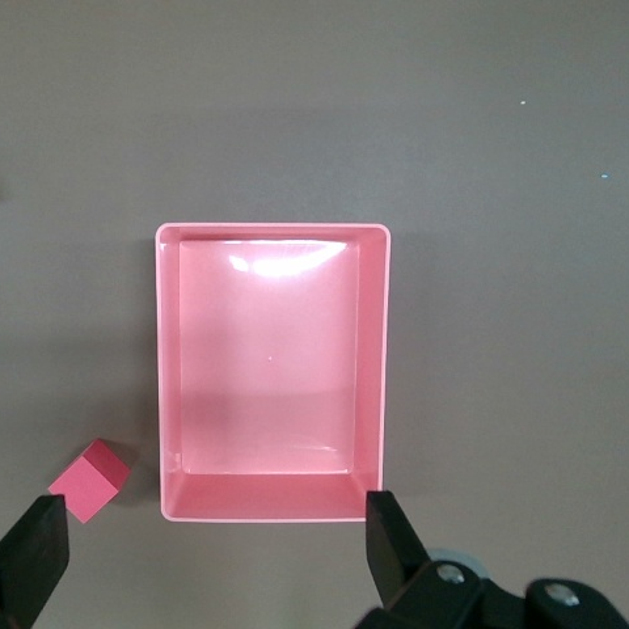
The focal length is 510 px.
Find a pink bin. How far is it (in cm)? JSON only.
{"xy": [271, 311], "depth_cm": 61.9}
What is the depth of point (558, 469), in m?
0.641
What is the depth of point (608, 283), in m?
0.613
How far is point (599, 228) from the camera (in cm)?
60.6
